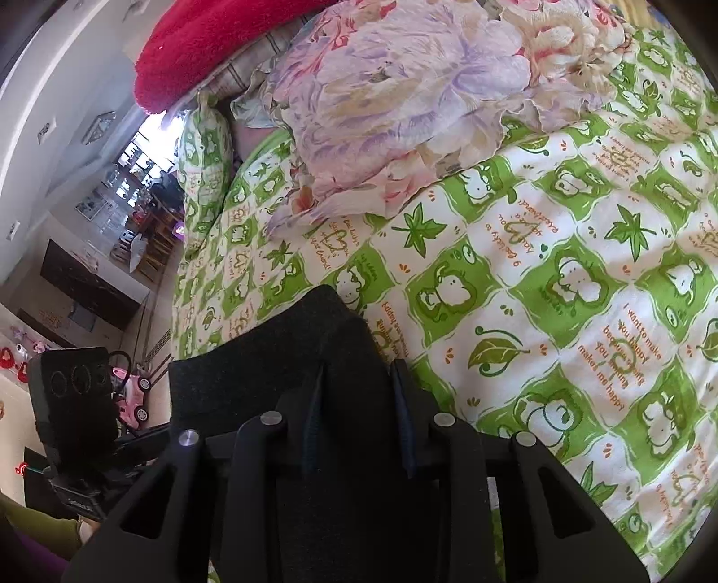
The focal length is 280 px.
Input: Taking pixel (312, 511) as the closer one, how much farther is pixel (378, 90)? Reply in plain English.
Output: I'd say 6.3cm.
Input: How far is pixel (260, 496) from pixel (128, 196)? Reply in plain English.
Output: Looks like 515.1cm.
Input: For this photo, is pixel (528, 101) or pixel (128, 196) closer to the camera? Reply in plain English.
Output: Pixel (528, 101).
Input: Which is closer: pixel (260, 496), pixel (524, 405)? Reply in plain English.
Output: Going with pixel (260, 496).
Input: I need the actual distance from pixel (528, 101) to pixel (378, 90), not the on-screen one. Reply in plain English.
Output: Just about 10.9cm.
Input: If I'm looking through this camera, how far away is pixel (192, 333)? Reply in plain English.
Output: The camera is 24.4cm from pixel (192, 333).
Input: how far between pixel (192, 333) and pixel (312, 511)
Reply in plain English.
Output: About 21.8cm apart.
